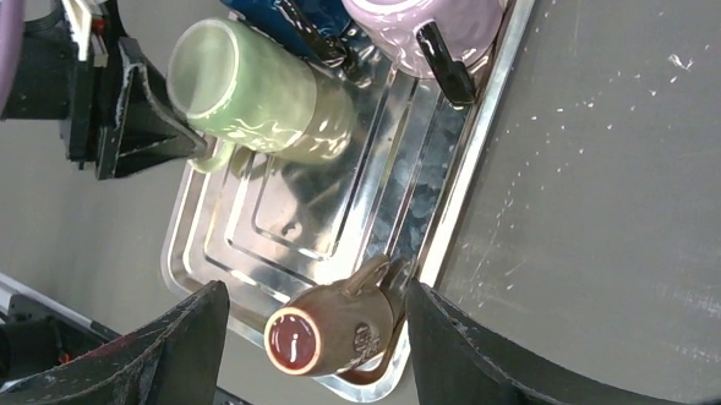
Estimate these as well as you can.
Pick the pale green mug as your reference: is the metal tray seen at (452, 191) to the left or to the right in the frame? Answer in JSON. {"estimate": "right"}
Which way, up or down in the image, would the pale green mug have to slide to end up at the metal tray seen at (452, 191)? Answer in JSON. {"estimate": "down"}
